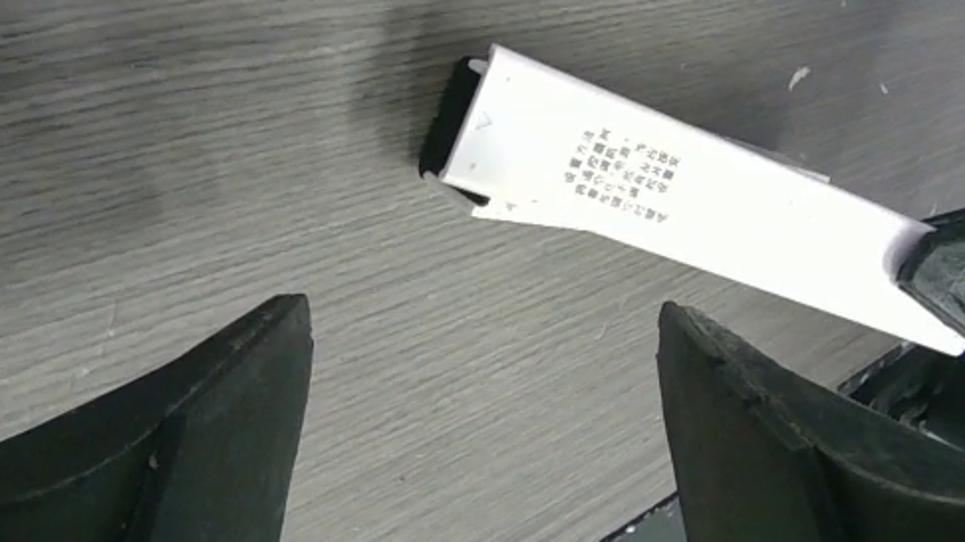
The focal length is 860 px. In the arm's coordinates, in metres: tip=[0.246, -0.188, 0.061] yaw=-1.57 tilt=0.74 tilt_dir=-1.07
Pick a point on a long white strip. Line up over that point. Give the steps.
Long white strip: pixel (580, 163)
Going straight down, the gripper lands at: (335, 200)
Offset right in the image ≈ 0.041 m
Offset up in the image ≈ 0.009 m
Image right, in the arm's axes = (cos(yaw), sin(yaw)) = (cos(-1.57), sin(-1.57)) = (0.001, -1.000)
Image up, in the arm's axes = (-sin(yaw), cos(yaw)) = (1.000, 0.001)
Move = offset right * image right + offset up * image up = 0.041 * (0.001, -1.000) + 0.009 * (1.000, 0.001) = (0.009, -0.041) m
New position = tip + move = (0.246, -0.188) + (0.009, -0.041) = (0.255, -0.229) m
Distance to move = sqrt(0.009^2 + (-0.041)^2) = 0.042 m
Lined up already (within 0.02 m)? 0.042 >= 0.02, so no
